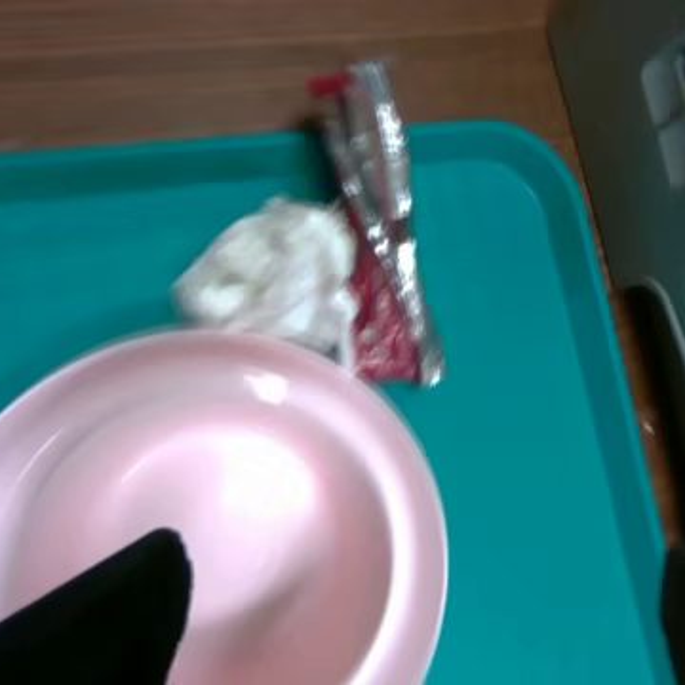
the white tissue @ 263,286 horizontal side vs hand: left
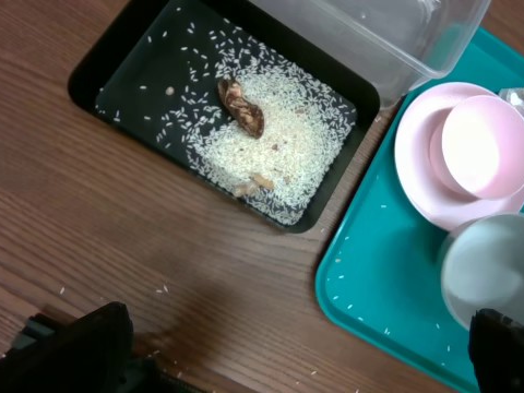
the bowl @ 481,143 horizontal side vs hand: right
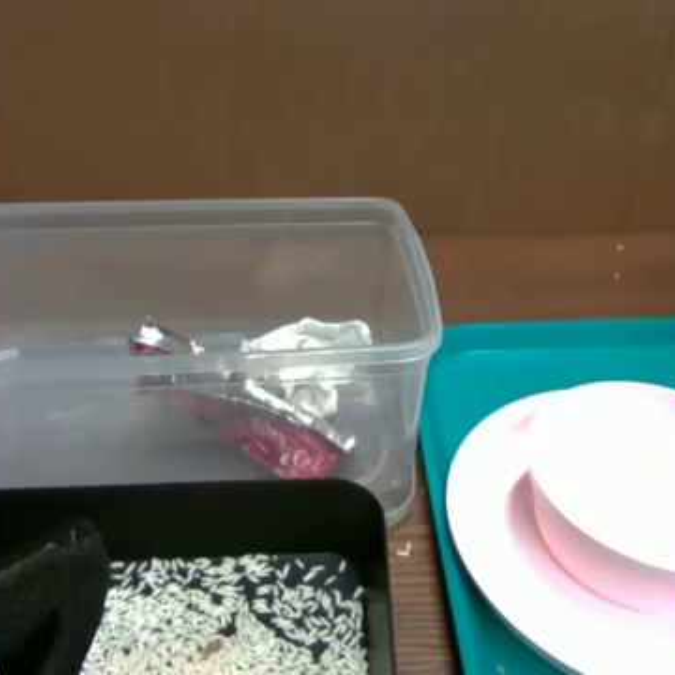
the plate @ 589,634 horizontal side vs hand: right
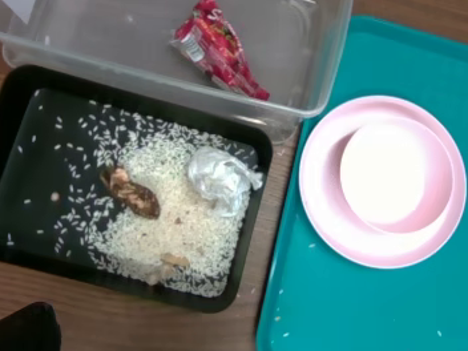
the bowl @ 394,164 horizontal side vs hand: right
